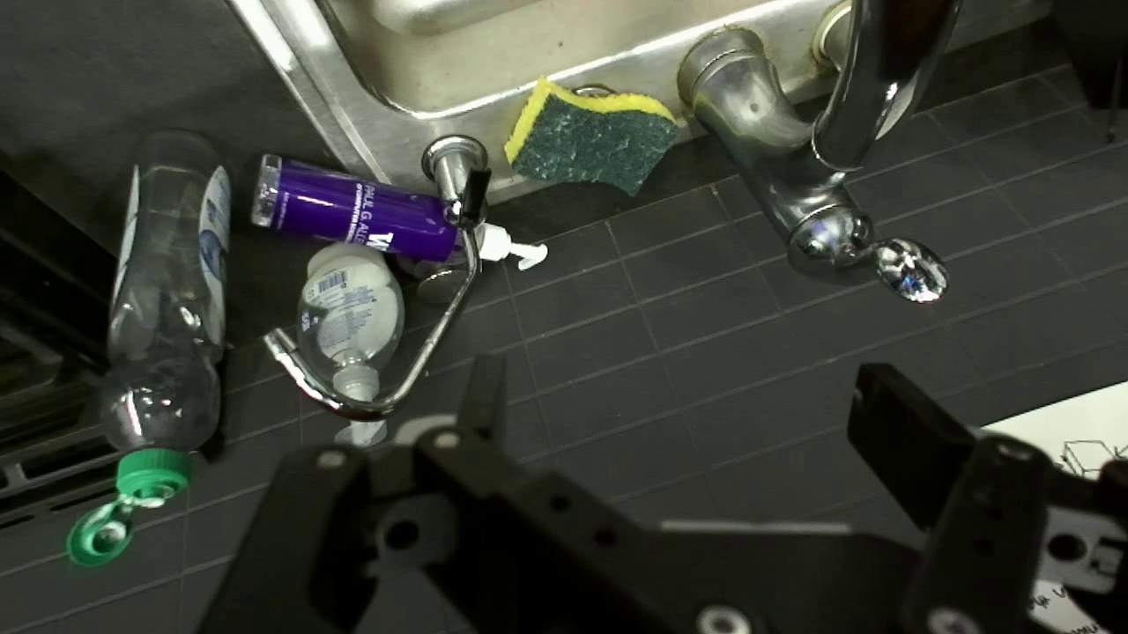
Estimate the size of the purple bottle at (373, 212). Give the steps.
Real size ≈ 12.9 cm
Opposite edges: (256, 188), (456, 229)
Size in pixels = √((456 − 256)² + (229 − 188)²) = 204 px
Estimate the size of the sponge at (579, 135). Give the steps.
Real size ≈ 11.0 cm
Opposite edges: (516, 124), (665, 150)
Size in pixels = √((665 − 516)² + (150 − 124)²) = 151 px
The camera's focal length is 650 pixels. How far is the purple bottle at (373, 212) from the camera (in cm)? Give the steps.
Distance from the camera = focal length × real size / size in pixels = 650 × 12.9 / 204 = 41.1 cm
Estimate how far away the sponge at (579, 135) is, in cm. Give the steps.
Distance from the camera = focal length × real size / size in pixels = 650 × 11.0 / 151 = 47.4 cm
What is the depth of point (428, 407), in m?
0.551
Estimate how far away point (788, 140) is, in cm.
34.9
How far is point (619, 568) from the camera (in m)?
0.078
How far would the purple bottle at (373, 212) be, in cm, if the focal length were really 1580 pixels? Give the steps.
Distance from the camera = focal length × real size / size in pixels = 1580 × 12.9 / 204 = 99.9 cm
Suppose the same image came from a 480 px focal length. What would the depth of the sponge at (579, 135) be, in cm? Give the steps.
Distance from the camera = focal length × real size / size in pixels = 480 × 11.0 / 151 = 35.0 cm
